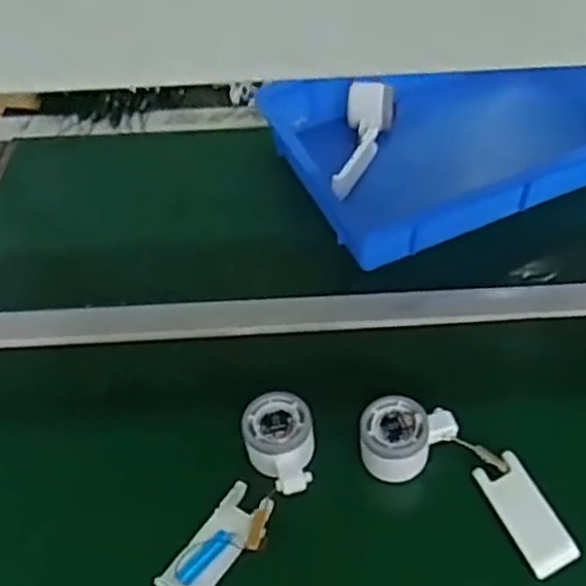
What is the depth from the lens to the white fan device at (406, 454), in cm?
64.9
